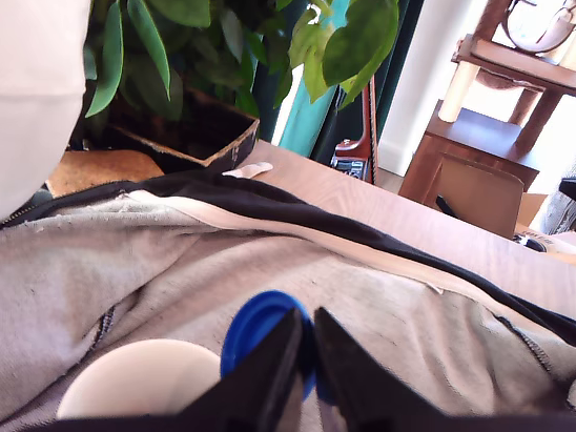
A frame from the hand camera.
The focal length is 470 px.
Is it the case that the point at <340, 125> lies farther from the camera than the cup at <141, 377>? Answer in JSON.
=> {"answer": true}
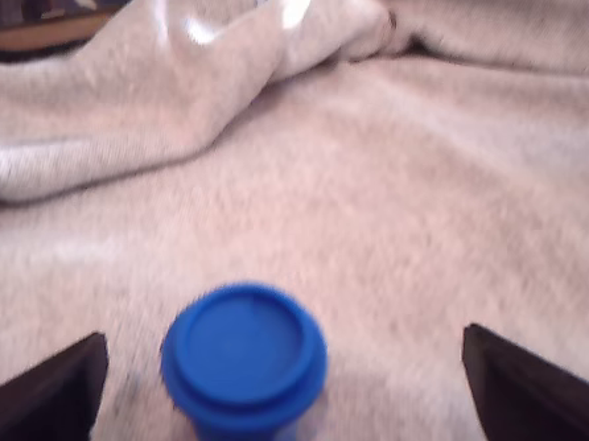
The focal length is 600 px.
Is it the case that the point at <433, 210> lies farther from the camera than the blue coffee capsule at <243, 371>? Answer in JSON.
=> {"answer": true}
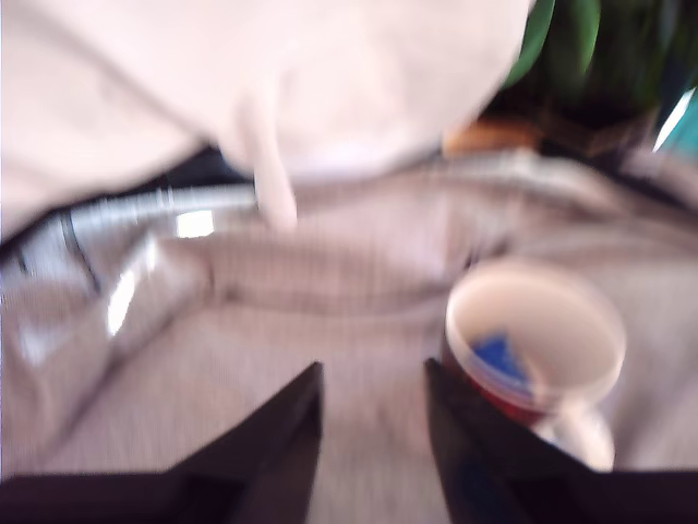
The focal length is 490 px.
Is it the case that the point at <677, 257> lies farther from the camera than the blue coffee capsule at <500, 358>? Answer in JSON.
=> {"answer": true}
